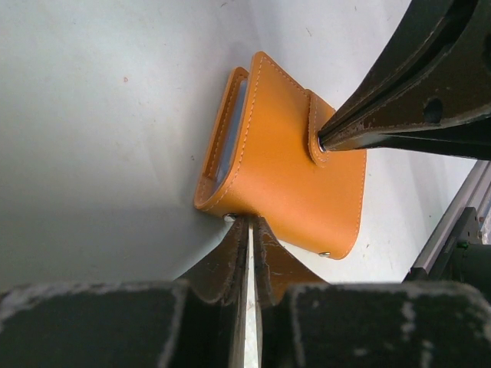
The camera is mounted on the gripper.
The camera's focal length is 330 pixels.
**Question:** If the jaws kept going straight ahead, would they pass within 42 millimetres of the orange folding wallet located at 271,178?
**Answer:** Yes.

